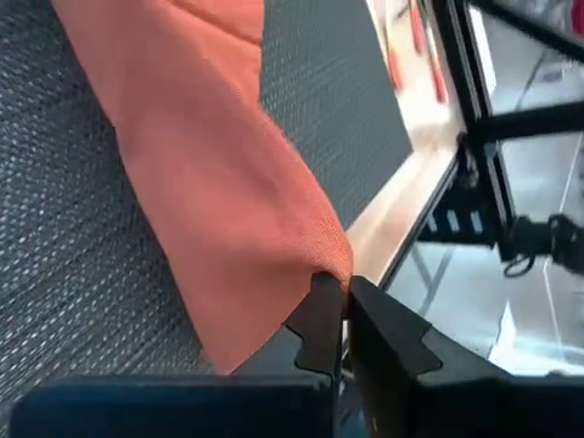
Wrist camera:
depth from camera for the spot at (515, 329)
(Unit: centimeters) 338.6 cm
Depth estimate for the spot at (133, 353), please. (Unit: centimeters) 24.3 cm
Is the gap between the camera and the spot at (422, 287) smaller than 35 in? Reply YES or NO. NO
